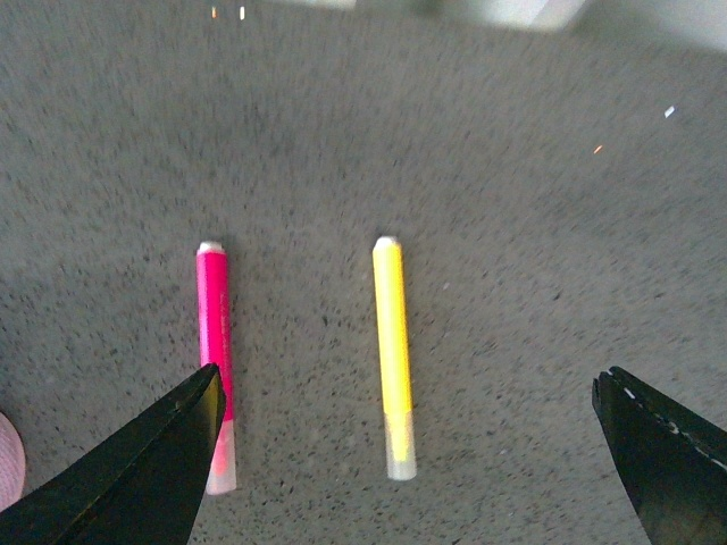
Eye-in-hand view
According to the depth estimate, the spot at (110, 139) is 26 centimetres from the camera.
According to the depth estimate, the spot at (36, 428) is 23 centimetres from the camera.
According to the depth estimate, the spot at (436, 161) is 28 centimetres from the camera.
